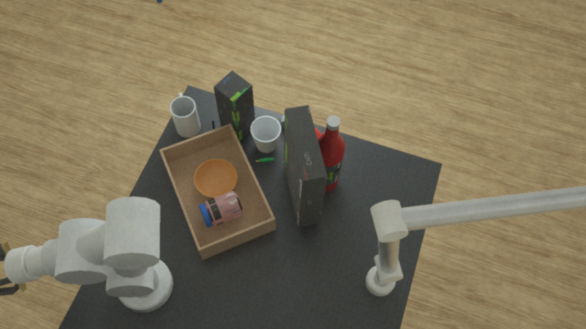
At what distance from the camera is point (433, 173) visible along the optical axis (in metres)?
1.51

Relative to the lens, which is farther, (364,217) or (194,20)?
(194,20)

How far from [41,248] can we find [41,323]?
102.0cm

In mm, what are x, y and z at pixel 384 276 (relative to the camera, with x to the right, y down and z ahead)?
(203, 250, 1229)

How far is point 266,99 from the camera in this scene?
2428 millimetres

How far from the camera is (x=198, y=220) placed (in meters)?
1.44

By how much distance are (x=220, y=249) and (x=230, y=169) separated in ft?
0.74

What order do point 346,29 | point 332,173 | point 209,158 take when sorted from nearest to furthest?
point 332,173 → point 209,158 → point 346,29

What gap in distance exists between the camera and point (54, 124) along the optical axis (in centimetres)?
234.9

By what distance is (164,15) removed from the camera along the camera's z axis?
2.63 meters

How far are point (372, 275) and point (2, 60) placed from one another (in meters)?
2.03

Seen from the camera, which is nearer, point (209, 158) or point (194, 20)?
point (209, 158)

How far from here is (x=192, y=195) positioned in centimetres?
146.7

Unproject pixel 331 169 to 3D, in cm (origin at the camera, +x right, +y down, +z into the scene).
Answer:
(9.4, 1.3, 136.6)

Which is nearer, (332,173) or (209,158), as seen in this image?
(332,173)

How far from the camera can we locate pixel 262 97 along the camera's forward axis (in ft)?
7.98

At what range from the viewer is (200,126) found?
155.7 centimetres

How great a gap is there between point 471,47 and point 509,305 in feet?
3.93

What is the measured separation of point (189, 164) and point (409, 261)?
635 mm

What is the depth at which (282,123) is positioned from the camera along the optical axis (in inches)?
61.02

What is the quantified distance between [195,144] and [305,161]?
408 millimetres

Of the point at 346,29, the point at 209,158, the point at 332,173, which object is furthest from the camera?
the point at 346,29

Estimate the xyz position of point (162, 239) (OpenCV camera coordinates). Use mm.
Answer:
(-333, 192, 1413)
